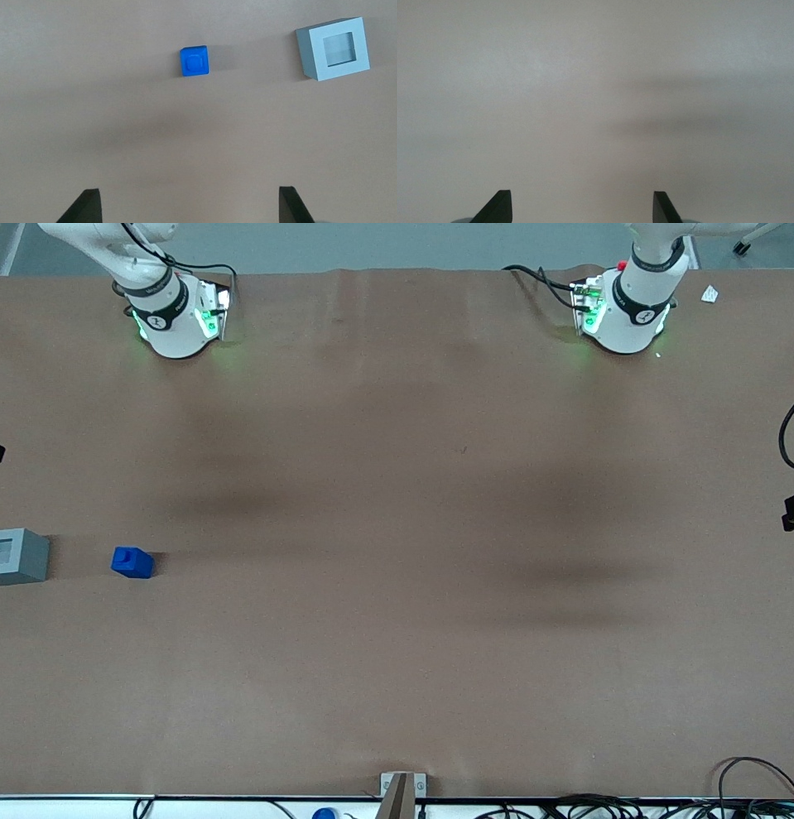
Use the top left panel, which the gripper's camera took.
Q: Please give the horizontal and the vertical move that line up the jaws with the light blue cube located at <334, 49>.
A: left 8.5in, down 2.5in
B: right 8.5in, down 2.5in
C: right 8.5in, up 2.5in
D: left 8.5in, up 2.5in
A: C
Q: How far ahead of your fingertips is the light blue cube located at <334, 49>, counting only the way the gripper faces?
A: 30.9in
B: 14.5in
A: B
